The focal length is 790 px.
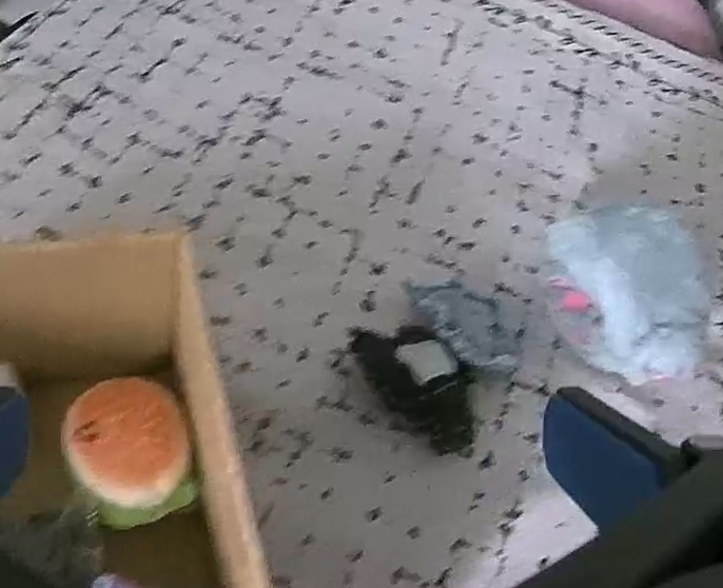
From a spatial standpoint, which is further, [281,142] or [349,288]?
[281,142]

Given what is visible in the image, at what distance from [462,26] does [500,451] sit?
32.5 cm

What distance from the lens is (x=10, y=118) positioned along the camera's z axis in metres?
0.405

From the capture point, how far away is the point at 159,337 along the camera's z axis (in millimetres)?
317

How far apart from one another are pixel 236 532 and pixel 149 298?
0.107 metres

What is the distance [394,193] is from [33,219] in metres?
0.202

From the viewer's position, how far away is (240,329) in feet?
1.228

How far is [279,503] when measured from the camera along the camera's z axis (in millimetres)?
327

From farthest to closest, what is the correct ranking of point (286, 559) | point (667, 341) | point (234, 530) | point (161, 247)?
1. point (667, 341)
2. point (286, 559)
3. point (161, 247)
4. point (234, 530)

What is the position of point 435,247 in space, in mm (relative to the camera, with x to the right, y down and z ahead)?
(41, -26, 432)

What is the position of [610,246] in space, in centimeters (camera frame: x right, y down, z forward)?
(12.1, -2.1, 36.5)

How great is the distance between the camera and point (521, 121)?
50.3 centimetres

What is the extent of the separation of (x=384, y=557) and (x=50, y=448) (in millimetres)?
147

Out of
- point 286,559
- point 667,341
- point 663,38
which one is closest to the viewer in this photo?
point 286,559

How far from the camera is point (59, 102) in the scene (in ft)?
1.386

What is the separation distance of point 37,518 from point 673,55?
0.571 m

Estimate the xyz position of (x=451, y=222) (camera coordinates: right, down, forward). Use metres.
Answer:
(0.052, -0.040, 0.445)

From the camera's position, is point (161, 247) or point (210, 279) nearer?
point (161, 247)

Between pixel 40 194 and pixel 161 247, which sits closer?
pixel 161 247

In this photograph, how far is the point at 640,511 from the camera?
3.21 inches

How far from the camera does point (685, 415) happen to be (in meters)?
0.379

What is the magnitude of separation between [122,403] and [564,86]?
38.7cm

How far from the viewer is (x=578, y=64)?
555 millimetres
